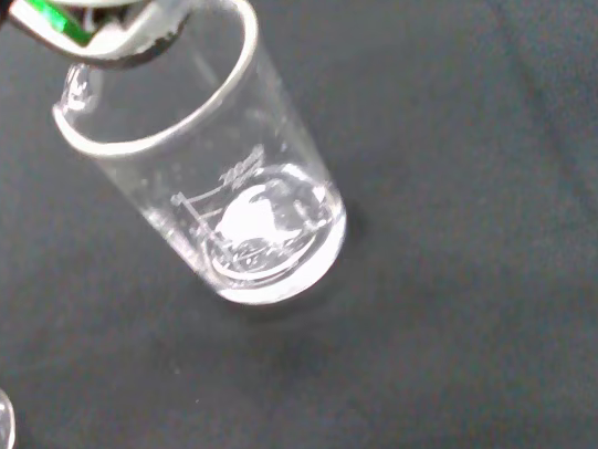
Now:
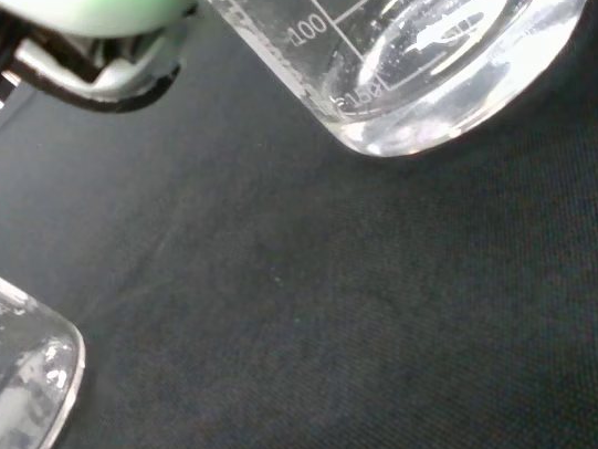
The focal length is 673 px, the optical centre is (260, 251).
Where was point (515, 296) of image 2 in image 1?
[316, 403]
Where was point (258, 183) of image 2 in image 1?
[142, 291]
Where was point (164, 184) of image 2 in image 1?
[44, 265]
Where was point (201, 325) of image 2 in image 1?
[121, 395]
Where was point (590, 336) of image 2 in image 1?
[348, 427]
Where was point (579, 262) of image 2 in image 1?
[342, 390]
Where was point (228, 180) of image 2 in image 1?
[113, 281]
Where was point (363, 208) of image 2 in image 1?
[228, 333]
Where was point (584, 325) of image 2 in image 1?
[345, 421]
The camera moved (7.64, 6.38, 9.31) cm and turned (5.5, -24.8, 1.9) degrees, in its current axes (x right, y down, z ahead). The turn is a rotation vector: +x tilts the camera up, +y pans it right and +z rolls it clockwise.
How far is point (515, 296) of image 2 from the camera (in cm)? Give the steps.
Match in image 1: (316, 403)
Lens distortion: small
With the camera's turn undone = (316, 403) rotated by (-5.5, 24.8, -1.9) degrees = (656, 495)
Disparity in y = 495 - 296 = 199 px
Pixels from centre = 495 - 251 = 244 px
Depth = (focal length × move down - pixels from centre × move ahead) / disparity = (673 × 6.38 - 244 × 9.31) / 199 = (4293.74 - 2271.64) / 199 = 2022.1 / 199 = 10.2 cm
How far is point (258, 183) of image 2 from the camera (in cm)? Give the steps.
Match in image 1: (142, 291)
Lens distortion: small
With the camera's turn undone = (142, 291) rotated by (-5.5, 24.8, -1.9) degrees = (442, 358)
Disparity in x = 442 - 258 = 184 px
Pixels from centre = 442 - 260 = 182 px
Depth = (focal length × move right - pixels from centre × move ahead) / disparity = (673 × 7.64 - 182 × 9.31) / 184 = (5141.72 - 1694.42) / 184 = 3447.3 / 184 = 18.7 cm
